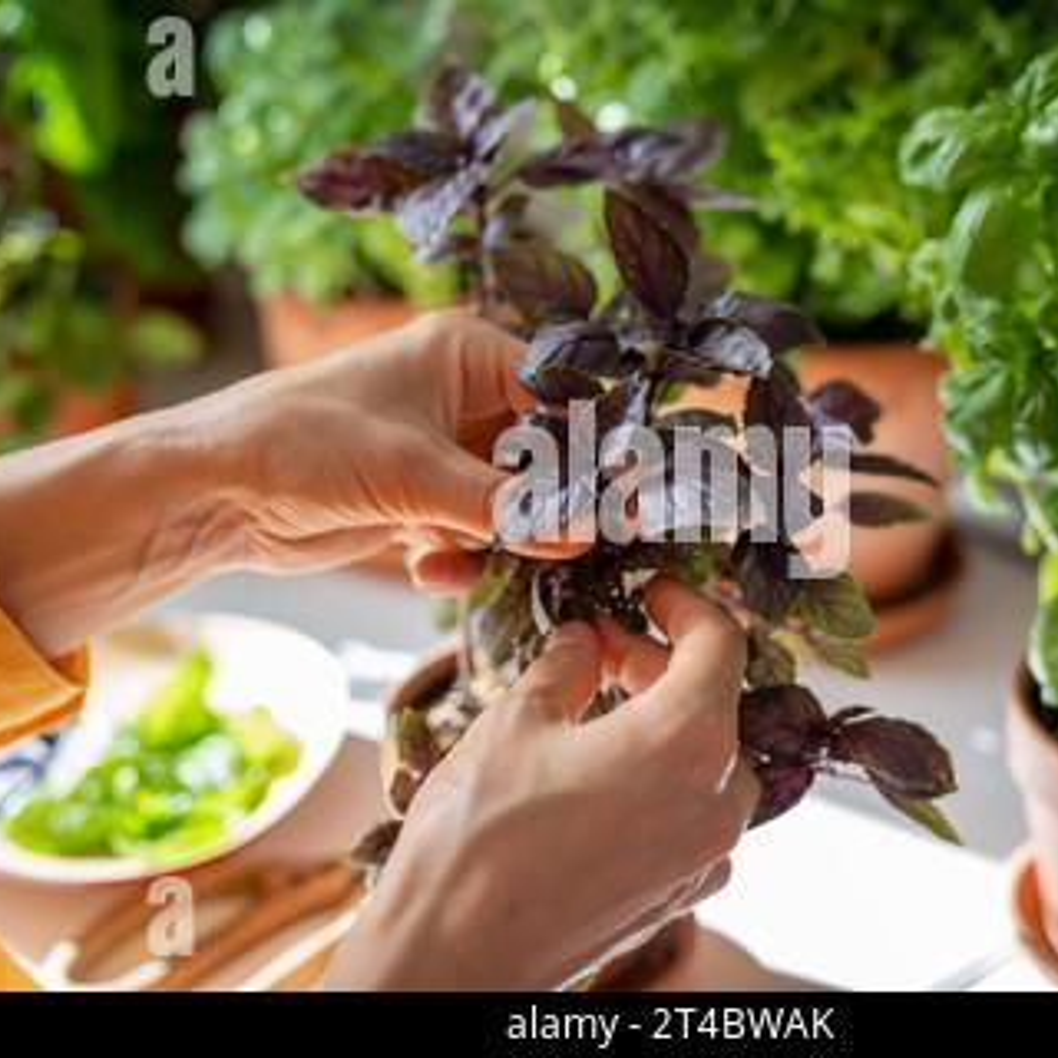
The potted herb at (623, 418) appears at a camera distance of 90.4cm.
The point at (533, 785) appears at a camera distance of 84.5cm.
The point at (593, 910) appears at a camera distance of 84.0cm.
The point at (94, 580) appears at a camera distance of 101.5cm.
